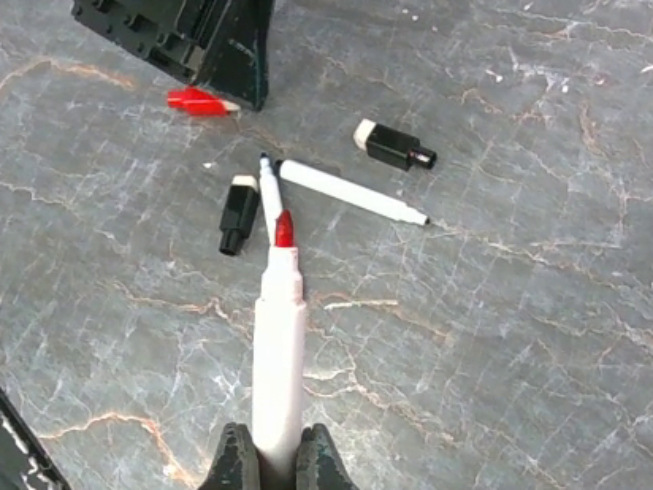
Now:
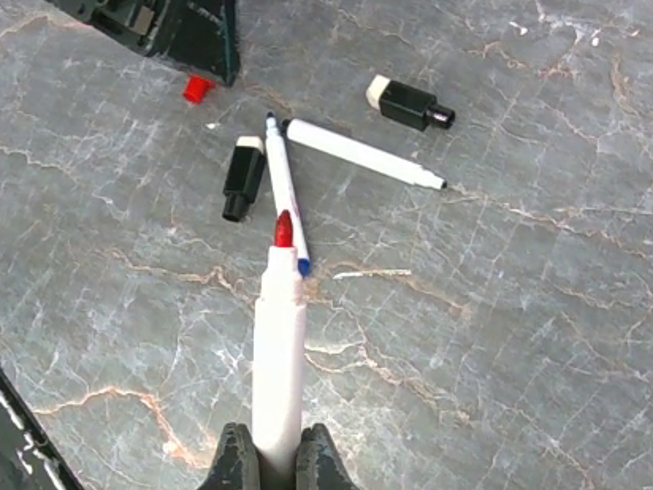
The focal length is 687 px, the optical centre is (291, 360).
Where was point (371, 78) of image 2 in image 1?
[358, 121]
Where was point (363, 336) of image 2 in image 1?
[353, 363]
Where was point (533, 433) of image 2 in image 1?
[513, 453]
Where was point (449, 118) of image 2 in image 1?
[431, 158]
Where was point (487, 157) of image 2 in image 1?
[466, 195]
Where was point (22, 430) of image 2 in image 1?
[27, 455]
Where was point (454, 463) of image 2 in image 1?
[439, 482]
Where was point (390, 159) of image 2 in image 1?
[377, 197]
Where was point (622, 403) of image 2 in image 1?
[595, 424]
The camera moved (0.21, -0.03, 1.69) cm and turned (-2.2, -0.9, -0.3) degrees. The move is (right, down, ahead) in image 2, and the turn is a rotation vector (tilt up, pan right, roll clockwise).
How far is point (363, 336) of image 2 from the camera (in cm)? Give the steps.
Same point in image 1: (353, 363)
Lens distortion: small
With the camera's turn undone = (353, 363) rotated by (2.2, 0.9, 0.3) degrees = (364, 337)
Shift in x = 364 - 363 = 1 px, too small to triangulate
Depth by eye ≈ 28.8 cm
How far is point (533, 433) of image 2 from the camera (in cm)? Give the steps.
Same point in image 1: (513, 453)
Lens distortion: small
With the camera's turn undone = (513, 453) rotated by (2.2, 0.9, 0.3) degrees = (524, 428)
Shift in x = 524 - 533 = -9 px, too small to triangulate
Depth by eye ≈ 25.8 cm
